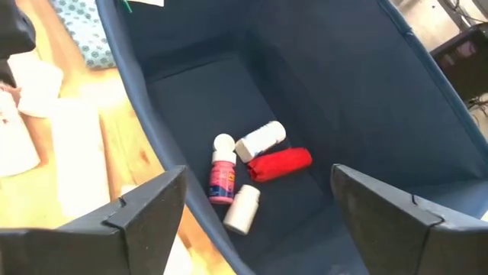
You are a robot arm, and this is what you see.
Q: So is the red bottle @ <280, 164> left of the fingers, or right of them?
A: I'd say right.
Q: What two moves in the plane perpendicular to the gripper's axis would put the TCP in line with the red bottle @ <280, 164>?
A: Go 5.2 cm to the right and 13.1 cm down.
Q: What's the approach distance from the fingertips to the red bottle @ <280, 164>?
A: Around 27.6 cm to go.
